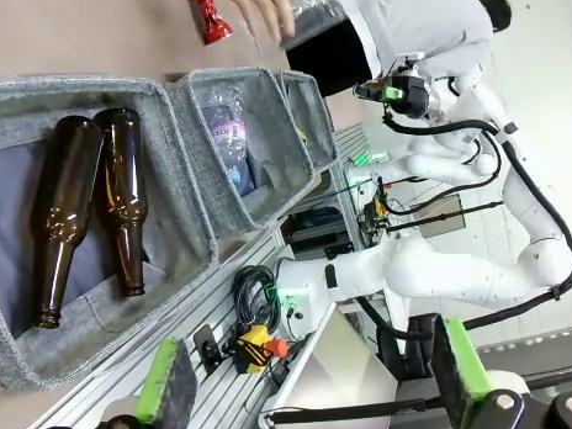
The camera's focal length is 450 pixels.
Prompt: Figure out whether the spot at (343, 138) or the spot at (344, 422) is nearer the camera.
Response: the spot at (344, 422)

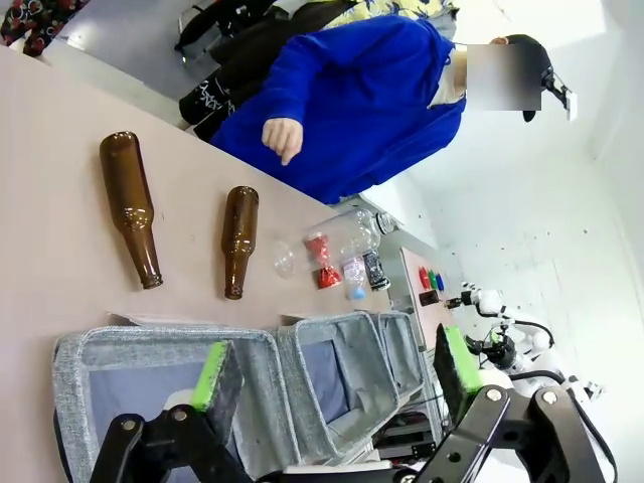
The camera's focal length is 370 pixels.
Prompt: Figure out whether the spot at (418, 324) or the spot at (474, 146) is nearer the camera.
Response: the spot at (418, 324)

